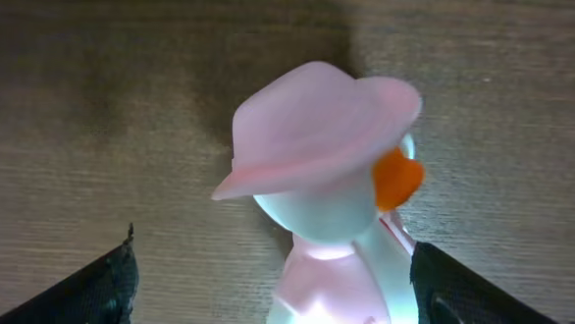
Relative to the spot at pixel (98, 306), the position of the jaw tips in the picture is higher.
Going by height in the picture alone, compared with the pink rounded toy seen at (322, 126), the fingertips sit lower.
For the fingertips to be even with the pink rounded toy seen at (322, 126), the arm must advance 14 millimeters.
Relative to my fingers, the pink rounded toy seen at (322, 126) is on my right.
